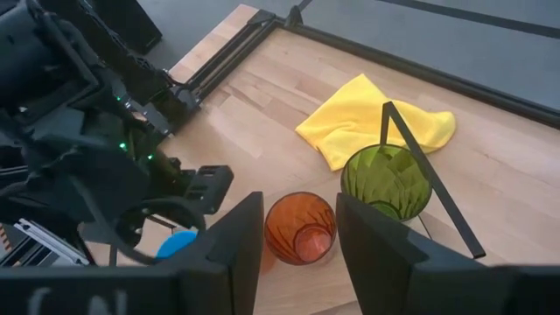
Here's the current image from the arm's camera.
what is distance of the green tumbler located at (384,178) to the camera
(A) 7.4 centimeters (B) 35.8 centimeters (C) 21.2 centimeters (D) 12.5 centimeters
(B) 35.8 centimeters

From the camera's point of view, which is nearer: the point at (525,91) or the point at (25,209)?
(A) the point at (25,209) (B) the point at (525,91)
(A) the point at (25,209)

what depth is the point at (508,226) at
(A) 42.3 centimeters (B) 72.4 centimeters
(A) 42.3 centimeters

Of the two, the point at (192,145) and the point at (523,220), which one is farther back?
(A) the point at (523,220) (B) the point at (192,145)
(B) the point at (192,145)

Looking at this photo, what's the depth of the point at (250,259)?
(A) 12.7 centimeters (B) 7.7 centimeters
(B) 7.7 centimeters

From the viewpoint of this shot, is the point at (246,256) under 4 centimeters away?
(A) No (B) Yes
(A) No

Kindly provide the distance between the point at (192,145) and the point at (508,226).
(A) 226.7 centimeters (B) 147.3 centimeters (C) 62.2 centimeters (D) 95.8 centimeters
(C) 62.2 centimeters

